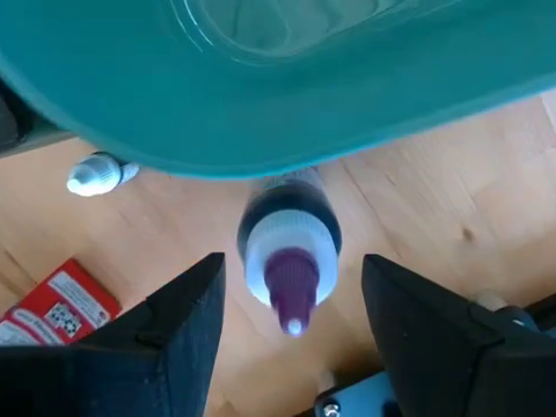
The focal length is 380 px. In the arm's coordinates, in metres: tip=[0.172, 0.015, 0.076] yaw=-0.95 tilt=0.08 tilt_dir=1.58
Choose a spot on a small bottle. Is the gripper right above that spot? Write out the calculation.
Small bottle: at (289, 257)
Spot straight below the gripper: (298, 271)
Offset right in the picture ≈ -0.003 m
Offset up in the picture ≈ 0.010 m
Picture right, in the arm's axes = (cos(yaw), sin(yaw)) = (cos(-0.95), sin(-0.95)) = (0.582, -0.813)
Picture up, in the arm's axes = (-sin(yaw), cos(yaw)) = (0.813, 0.582)
Move = offset right · picture right + offset up · picture up = -0.003 · (0.582, -0.813) + 0.010 · (0.813, 0.582) = (0.006, 0.008) m
Goal = tip + move = (0.172, 0.015) + (0.006, 0.008) = (0.178, 0.023) m
Distance to move = √(0.006² + 0.008²) = 0.010 m
Lined up (within 0.02 m)? 0.010 < 0.02, so yes
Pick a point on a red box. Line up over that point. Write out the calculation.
Red box: at (50, 307)
Spot straight below the gripper: (298, 271)
Offset right in the picture ≈ -0.114 m
Offset up in the picture ≈ -0.049 m
Picture right, in the arm's axes = (cos(yaw), sin(yaw)) = (cos(-0.95), sin(-0.95)) = (0.582, -0.813)
Picture up, in the arm's axes = (-sin(yaw), cos(yaw)) = (0.813, 0.582)
Move = offset right · picture right + offset up · picture up = -0.114 · (0.582, -0.813) + (-0.049) · (0.813, 0.582) = (-0.106, 0.064) m
Goal = tip + move = (0.172, 0.015) + (-0.106, 0.064) = (0.066, 0.079) m
Distance to move = √((-0.106)² + 0.064²) = 0.124 m
Lined up already (within 0.02 m)? 0.124 ≥ 0.02, so no
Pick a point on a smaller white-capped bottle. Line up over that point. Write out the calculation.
Smaller white-capped bottle: at (101, 174)
Spot straight below the gripper: (298, 271)
Offset right in the picture ≈ -0.084 m
Offset up in the picture ≈ 0.015 m
Picture right, in the arm's axes = (cos(yaw), sin(yaw)) = (cos(-0.95), sin(-0.95)) = (0.582, -0.813)
Picture up, in the arm's axes = (-sin(yaw), cos(yaw)) = (0.813, 0.582)
Move = offset right · picture right + offset up · picture up = -0.084 · (0.582, -0.813) + 0.015 · (0.813, 0.582) = (-0.037, 0.077) m
Goal = tip + move = (0.172, 0.015) + (-0.037, 0.077) = (0.135, 0.092) m
Distance to move = √((-0.037)² + 0.077²) = 0.085 m
Lined up already (within 0.02 m)? 0.085 ≥ 0.02, so no
